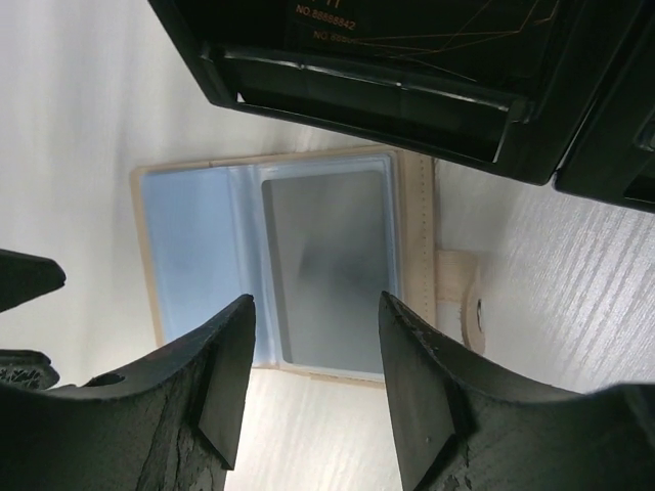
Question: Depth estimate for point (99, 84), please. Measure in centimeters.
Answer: 21.2 cm

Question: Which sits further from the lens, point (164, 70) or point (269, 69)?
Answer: Point (164, 70)

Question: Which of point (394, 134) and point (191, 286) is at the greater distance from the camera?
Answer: Point (191, 286)

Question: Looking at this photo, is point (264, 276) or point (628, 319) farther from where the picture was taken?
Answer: Point (264, 276)

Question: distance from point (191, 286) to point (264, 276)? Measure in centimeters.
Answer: 4.8 cm

